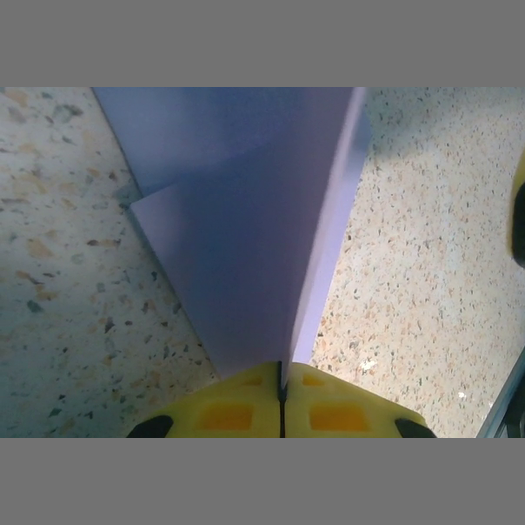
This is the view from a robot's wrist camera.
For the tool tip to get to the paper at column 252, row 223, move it 1.0 cm to the left, 3.4 cm up and 3.0 cm forward.
